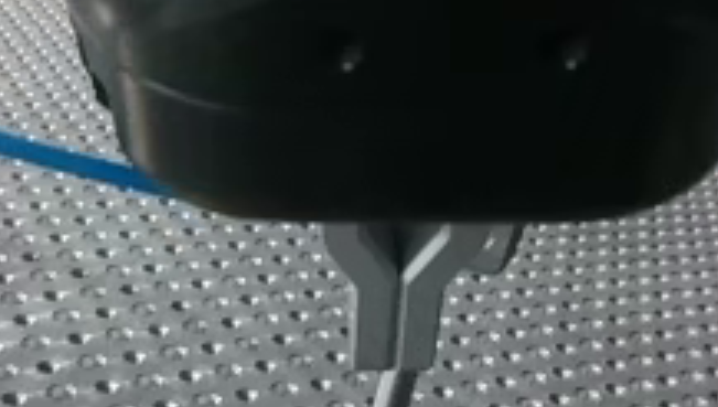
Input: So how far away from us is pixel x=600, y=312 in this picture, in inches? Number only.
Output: 17.3
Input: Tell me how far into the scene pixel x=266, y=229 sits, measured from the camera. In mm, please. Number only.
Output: 439
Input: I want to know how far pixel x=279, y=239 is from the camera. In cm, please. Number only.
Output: 43.3
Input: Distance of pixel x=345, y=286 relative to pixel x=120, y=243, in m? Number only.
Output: 0.092
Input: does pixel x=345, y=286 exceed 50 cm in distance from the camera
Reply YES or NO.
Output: NO
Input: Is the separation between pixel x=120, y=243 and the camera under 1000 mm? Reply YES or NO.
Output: YES
